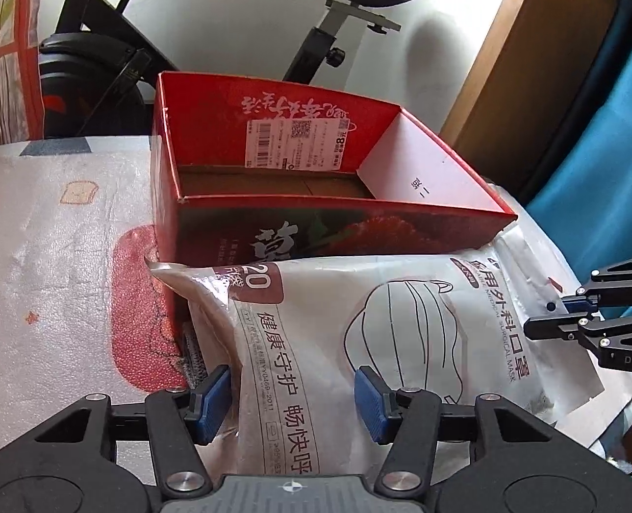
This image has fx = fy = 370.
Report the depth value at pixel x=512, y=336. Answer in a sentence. In this image, the depth of pixel x=512, y=336 is roughly 204 mm.
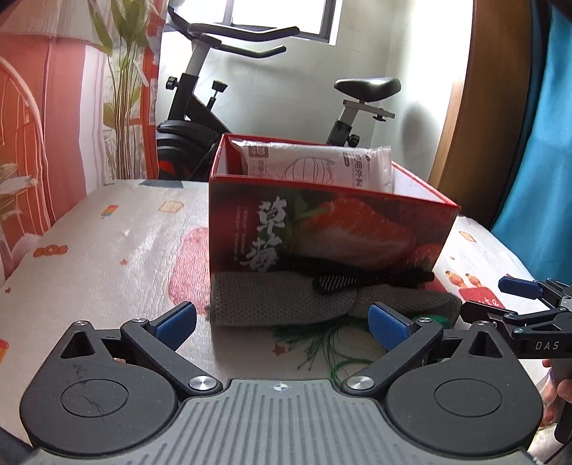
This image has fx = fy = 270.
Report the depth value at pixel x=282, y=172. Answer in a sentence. In this image, the depth of pixel x=282, y=172 is roughly 398 mm.
